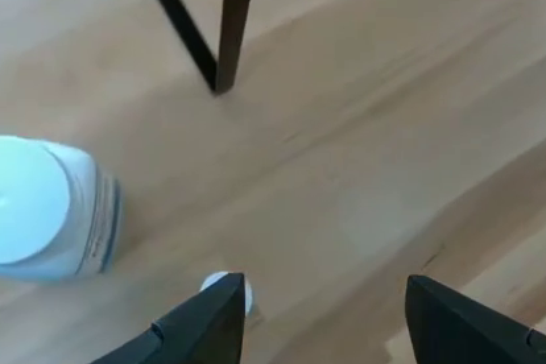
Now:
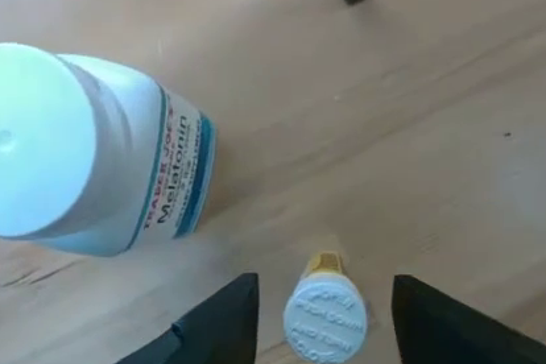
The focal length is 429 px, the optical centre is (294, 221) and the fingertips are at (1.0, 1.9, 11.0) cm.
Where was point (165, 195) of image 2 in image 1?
[97, 236]
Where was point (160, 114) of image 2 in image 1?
[95, 177]
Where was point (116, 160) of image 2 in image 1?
[77, 208]
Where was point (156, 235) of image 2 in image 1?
[90, 267]
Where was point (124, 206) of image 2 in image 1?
[76, 242]
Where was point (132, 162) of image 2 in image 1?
[83, 210]
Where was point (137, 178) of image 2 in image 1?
[84, 222]
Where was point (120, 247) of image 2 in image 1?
[71, 274]
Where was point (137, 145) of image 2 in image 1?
[85, 199]
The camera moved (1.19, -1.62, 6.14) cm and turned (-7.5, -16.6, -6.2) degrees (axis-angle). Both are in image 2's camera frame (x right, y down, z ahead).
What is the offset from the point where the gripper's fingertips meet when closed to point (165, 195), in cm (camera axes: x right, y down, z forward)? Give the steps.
Match in image 1: (97, 236)
Lens distortion: small
Corrected for the turn = (97, 236) rotated by (7.5, 16.6, 6.2) degrees = (235, 167)
Parallax in x = 235 - 165 = 70 px
Pixels from centre = 235 - 294 = -59 px
Depth = (focal length × move right - pixels from centre × move ahead) / parallax = (429 × 1.19 - (-59) × 6.14) / 70 = (510.51 - (-362.26)) / 70 = 872.77 / 70 = 12.5 cm
Right of the camera = (x - centre x) × depth / focal length = (165 - 294) × 12.5 / 429 = -3.8 cm
Down from the camera = (y - centre y) × depth / focal length = (195 - 221) × 12.5 / 429 = -0.8 cm
Offset = (right, down, depth) - fingertips = (-3.8, -0.8, 12.5) - (1.0, 1.9, 11.0) = (-4.8, -2.7, 1.5) cm
Between the fingers? no
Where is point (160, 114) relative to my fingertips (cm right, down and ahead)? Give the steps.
Match in image 1: (95, 177)
Lens distortion: small
Corrected for the turn = (95, 177) rotated by (7.5, 16.6, 6.2) degrees = (237, 111)
Parallax in x = 237 - 160 = 77 px
Pixels from centre = 237 - 294 = -57 px
Depth = (focal length × move right - pixels from centre × move ahead) / parallax = (429 × 1.19 - (-57) × 6.14) / 77 = (510.51 - (-349.98)) / 77 = 860.49 / 77 = 11.2 cm
Right of the camera = (x - centre x) × depth / focal length = (160 - 294) × 11.2 / 429 = -3.5 cm
Down from the camera = (y - centre y) × depth / focal length = (114 - 221) × 11.2 / 429 = -2.8 cm
Offset = (right, down, depth) - fingertips = (-3.5, -2.8, 11.2) - (1.0, 1.9, 11.0) = (-4.5, -4.7, 0.2) cm
Between the fingers? no
